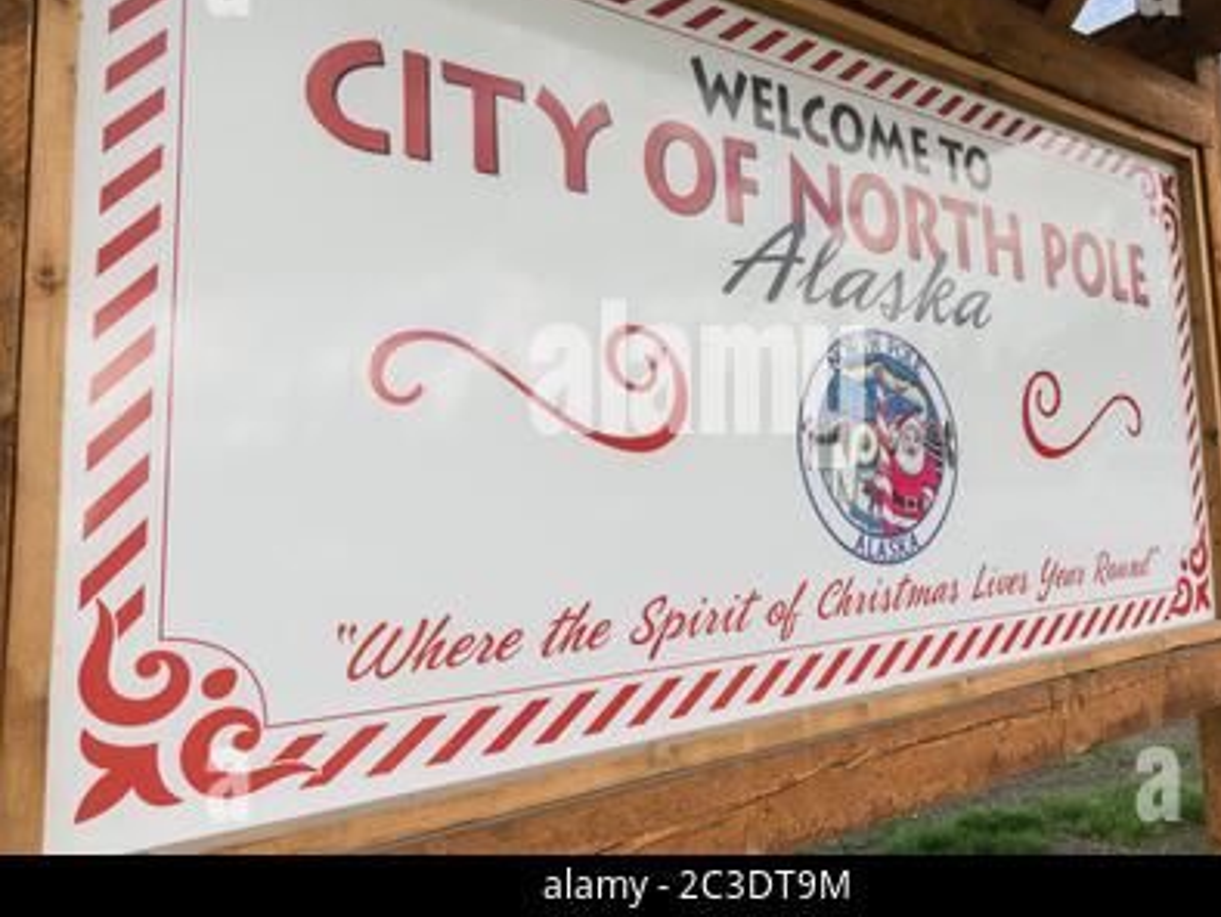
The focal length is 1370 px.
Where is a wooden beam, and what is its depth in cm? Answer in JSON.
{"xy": [872, 760], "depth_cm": 227.6}
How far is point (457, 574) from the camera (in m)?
1.908
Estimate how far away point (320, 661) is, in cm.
179.5
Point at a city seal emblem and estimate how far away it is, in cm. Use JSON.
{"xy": [878, 447], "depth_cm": 241.6}
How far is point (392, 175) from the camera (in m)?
1.919
